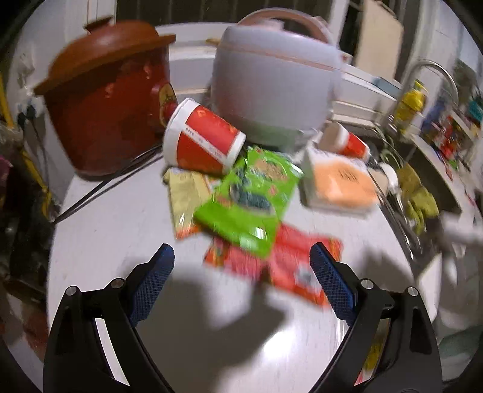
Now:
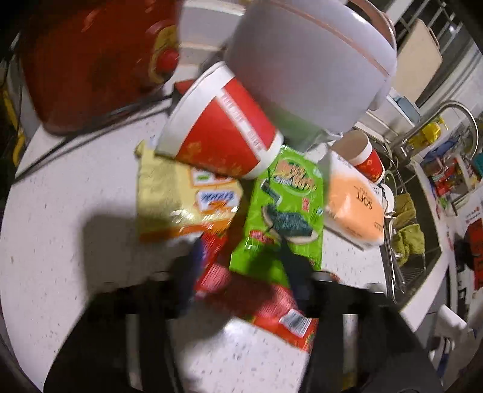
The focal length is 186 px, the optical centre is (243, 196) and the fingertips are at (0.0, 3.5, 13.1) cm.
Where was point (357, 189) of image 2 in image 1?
[339, 170]
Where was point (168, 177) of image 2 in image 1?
[191, 189]
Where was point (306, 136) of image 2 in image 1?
[286, 139]
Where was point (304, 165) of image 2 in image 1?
[279, 162]
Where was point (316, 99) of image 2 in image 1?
[281, 109]
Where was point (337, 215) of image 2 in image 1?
[328, 195]
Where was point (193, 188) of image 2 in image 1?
[208, 192]
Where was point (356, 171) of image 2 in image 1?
[334, 156]
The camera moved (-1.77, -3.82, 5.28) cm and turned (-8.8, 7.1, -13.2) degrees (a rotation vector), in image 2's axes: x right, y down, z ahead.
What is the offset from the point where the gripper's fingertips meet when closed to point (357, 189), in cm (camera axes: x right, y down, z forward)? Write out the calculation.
Same point in image 1: (339, 170)
Lens distortion: too large to triangulate
Estimated depth ≈ 18.6 cm
Right of the camera ≈ 13.2 cm
Down from the camera ≈ -0.9 cm
Offset = (right, down, depth) - fingertips = (13.2, -0.9, 18.6) - (0.0, 3.5, 13.1) = (13.2, -4.4, 5.5) cm
Between the fingers? no
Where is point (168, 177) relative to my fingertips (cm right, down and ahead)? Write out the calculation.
Same point in image 1: (191, 189)
Lens distortion: small
Without the rotation = (191, 189) rotated by (8.8, -7.1, 13.2) degrees = (170, 144)
Parallax in y = 144 - 177 = -33 px
Pixels from centre = 144 - 196 = -52 px
Depth = (focal length * move down - pixels from centre * move ahead) / parallax = (186 * (-3.82) - (-52) * 5.28) / (-33) = (-710.52 - (-274.56)) / (-33) = -435.96 / (-33) = 13.2 cm
Right of the camera ≈ -5.6 cm
Down from the camera ≈ -1.5 cm
Offset = (right, down, depth) - fingertips = (-5.6, -1.5, 13.2) - (0.0, 3.5, 13.1) = (-5.6, -5.0, 0.1) cm
Between the fingers? no
